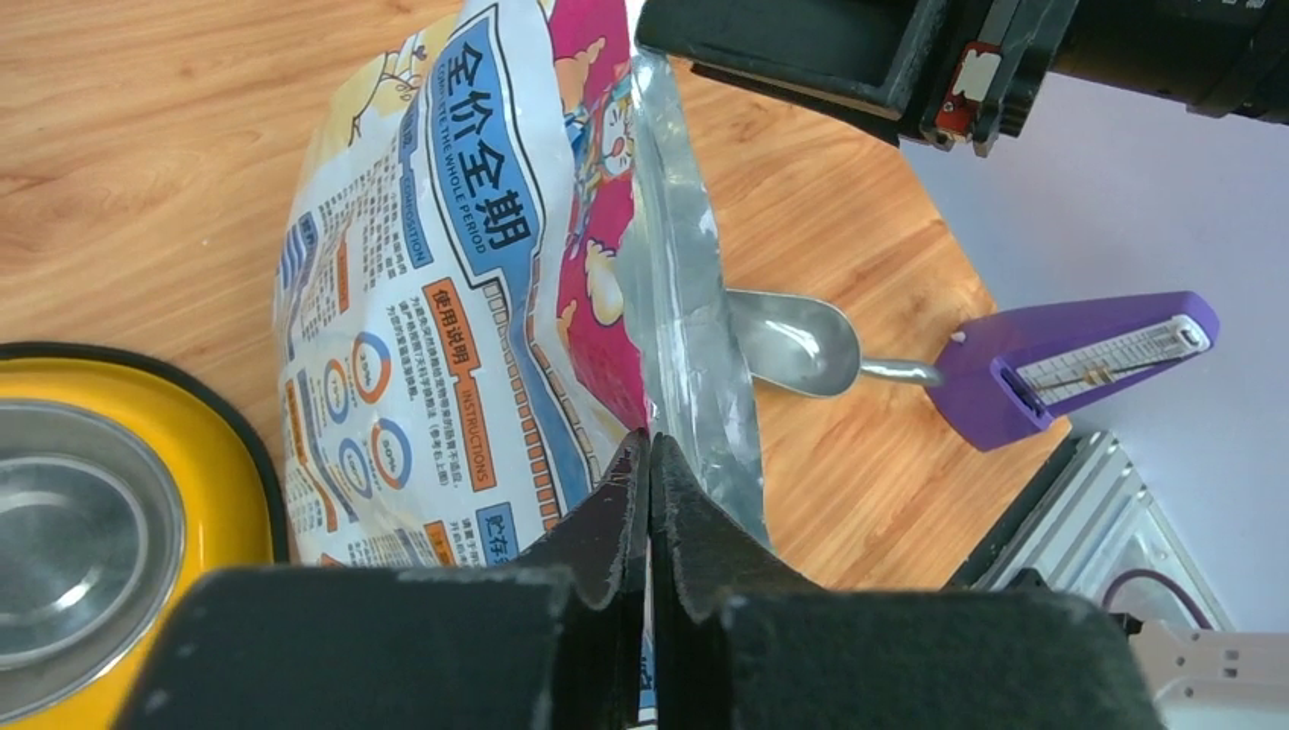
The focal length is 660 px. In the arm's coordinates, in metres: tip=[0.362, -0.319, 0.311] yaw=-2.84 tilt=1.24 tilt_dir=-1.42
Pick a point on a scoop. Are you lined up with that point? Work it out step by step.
Scoop: at (798, 341)
Going straight down, the gripper lands at: (463, 536)
Offset right in the picture ≈ 0.255 m
Offset up in the picture ≈ 0.167 m
Picture right, in the arm's axes = (cos(yaw), sin(yaw)) = (cos(-2.84), sin(-2.84)) = (-0.955, -0.297)
Picture up, in the arm's axes = (-sin(yaw), cos(yaw)) = (0.297, -0.955)
Move = offset right · picture right + offset up · picture up = 0.255 · (-0.955, -0.297) + 0.167 · (0.297, -0.955) = (-0.194, -0.235) m
Goal = tip + move = (0.362, -0.319) + (-0.194, -0.235) = (0.168, -0.554) m
Length of the move = √((-0.194)² + (-0.235)²) = 0.305 m
Lined up (within 0.02 m)? 0.305 ≥ 0.02, so no
